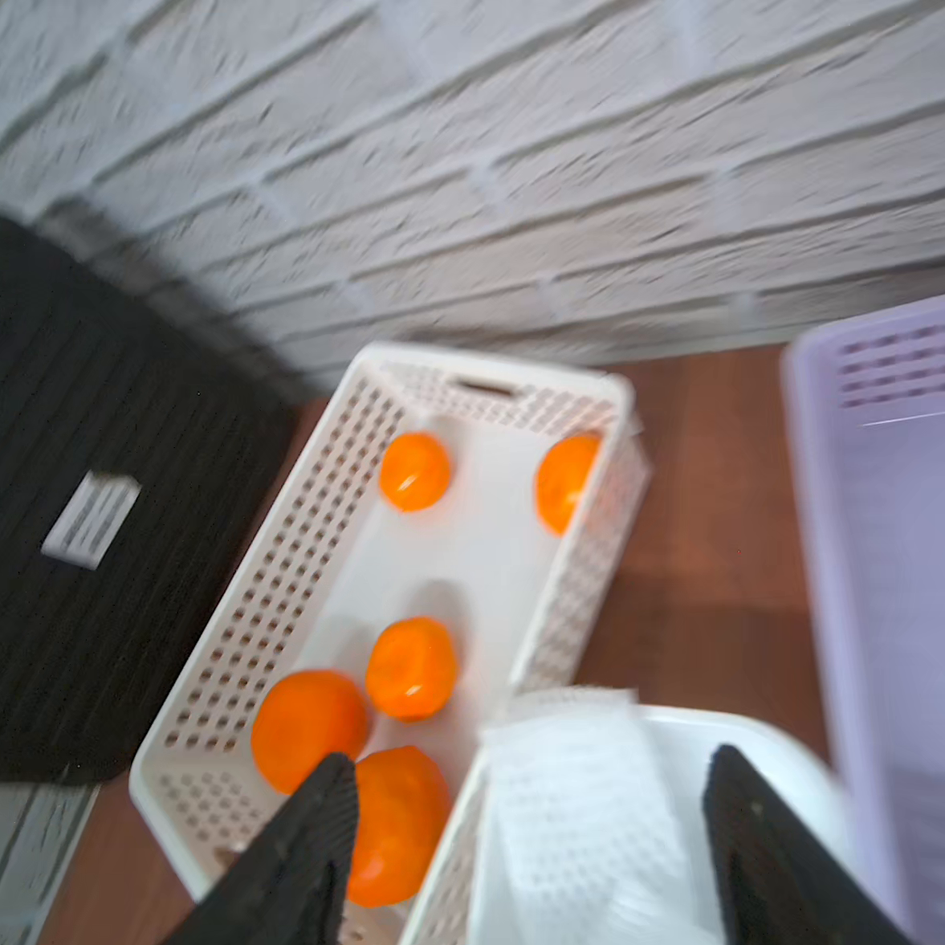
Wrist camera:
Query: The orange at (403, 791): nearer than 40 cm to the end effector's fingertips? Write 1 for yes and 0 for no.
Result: 1
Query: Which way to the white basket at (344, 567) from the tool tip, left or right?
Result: Pretty sure it's left.
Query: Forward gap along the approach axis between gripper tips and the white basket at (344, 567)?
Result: About 31.3 cm along the axis.
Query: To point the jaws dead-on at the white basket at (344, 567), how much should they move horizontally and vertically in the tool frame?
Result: It's 16.4 cm left and 18.3 cm down in the gripper's frame.
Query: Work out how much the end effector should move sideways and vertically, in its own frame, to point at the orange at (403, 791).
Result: In the end effector's frame, pointing the fingers straight at the orange at (403, 791) calls for a shift of 7.2 cm left and 18.4 cm down.
